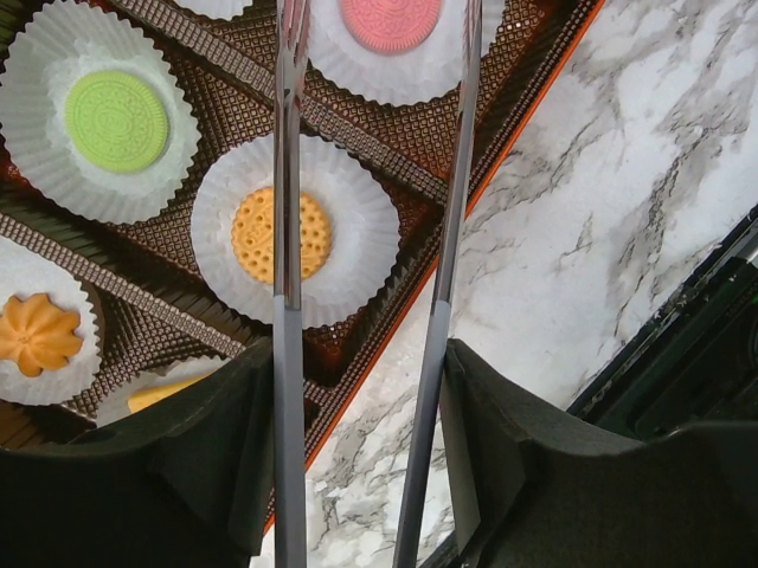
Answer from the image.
If the green round were knocked straight sideways toward the closer of the photo's left and right edges, which edge would it head for, left or right?
left
Which direction, left or right, would a camera pan that heads toward the green round?
left
